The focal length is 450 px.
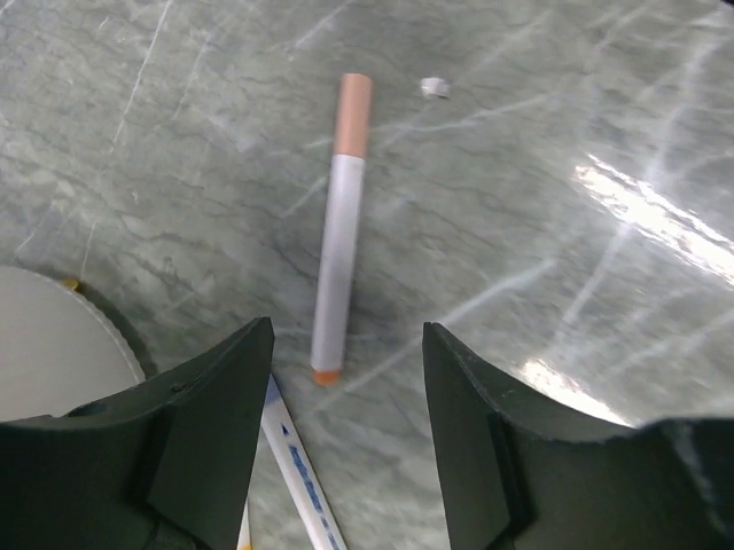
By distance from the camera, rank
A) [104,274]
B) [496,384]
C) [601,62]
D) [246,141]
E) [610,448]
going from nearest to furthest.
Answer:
[610,448]
[496,384]
[601,62]
[246,141]
[104,274]

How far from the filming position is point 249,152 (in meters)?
0.19

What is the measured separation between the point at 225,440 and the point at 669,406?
0.540ft

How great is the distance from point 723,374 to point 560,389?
58 mm

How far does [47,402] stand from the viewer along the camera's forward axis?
0.15 metres

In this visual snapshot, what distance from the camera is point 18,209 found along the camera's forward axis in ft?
0.70

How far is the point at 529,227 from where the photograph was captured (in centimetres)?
17.2

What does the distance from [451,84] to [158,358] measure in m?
0.17

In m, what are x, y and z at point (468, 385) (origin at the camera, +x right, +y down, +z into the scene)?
(0.021, 0.022, 0.090)

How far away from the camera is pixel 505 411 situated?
0.08 metres

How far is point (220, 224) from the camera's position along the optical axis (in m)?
0.20

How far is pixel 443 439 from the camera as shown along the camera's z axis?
0.374 feet

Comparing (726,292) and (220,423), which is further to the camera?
(726,292)

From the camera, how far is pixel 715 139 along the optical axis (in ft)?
0.52

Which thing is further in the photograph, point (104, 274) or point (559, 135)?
point (104, 274)

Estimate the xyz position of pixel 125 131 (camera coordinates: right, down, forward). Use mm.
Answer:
(-107, -65, 198)

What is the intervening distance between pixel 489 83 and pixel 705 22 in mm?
74

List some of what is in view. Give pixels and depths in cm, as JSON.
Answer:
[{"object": "slim pen", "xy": [341, 224], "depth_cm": 18.2}, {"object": "round organiser", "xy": [46, 344], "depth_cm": 16.0}]
